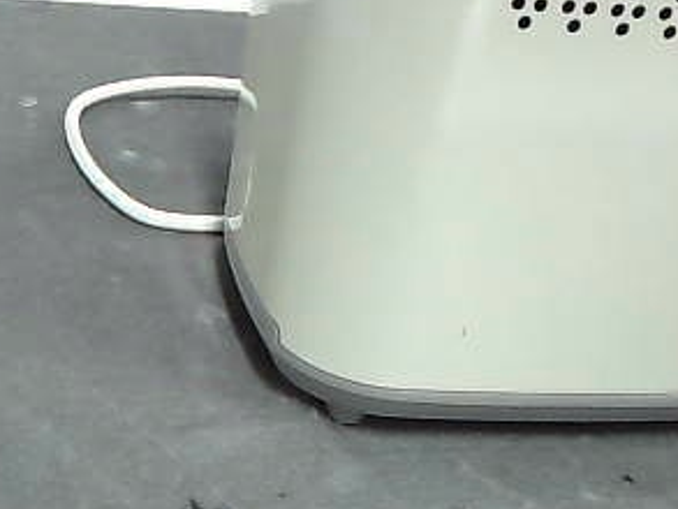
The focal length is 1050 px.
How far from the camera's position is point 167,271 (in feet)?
1.417

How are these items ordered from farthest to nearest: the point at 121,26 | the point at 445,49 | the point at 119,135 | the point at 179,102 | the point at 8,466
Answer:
the point at 121,26
the point at 179,102
the point at 119,135
the point at 8,466
the point at 445,49

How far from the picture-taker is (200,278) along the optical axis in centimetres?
43.0

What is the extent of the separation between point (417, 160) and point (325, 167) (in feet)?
0.096

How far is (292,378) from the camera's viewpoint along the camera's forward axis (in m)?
0.355

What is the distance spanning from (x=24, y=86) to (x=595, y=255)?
381 millimetres

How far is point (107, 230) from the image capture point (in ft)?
1.493

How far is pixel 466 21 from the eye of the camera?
0.284 metres

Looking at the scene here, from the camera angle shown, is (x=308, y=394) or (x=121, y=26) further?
(x=121, y=26)

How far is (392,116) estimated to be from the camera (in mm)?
299

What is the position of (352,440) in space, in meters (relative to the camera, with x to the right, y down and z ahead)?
(0.005, 0.062, 0.351)

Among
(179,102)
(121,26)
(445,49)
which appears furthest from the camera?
(121,26)

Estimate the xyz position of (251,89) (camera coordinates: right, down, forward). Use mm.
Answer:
(-32, -60, 386)

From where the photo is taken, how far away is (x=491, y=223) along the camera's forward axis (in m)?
0.314

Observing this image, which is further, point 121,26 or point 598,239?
point 121,26

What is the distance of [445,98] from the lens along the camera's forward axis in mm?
294

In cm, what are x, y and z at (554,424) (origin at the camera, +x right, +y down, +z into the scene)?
(7.5, 6.0, 37.9)

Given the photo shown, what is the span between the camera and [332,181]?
31.6 centimetres

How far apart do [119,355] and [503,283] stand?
5.48 inches

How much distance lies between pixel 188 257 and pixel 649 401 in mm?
191

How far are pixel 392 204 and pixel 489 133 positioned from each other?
1.31 inches

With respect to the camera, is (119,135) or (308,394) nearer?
(308,394)

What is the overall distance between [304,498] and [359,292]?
0.216ft
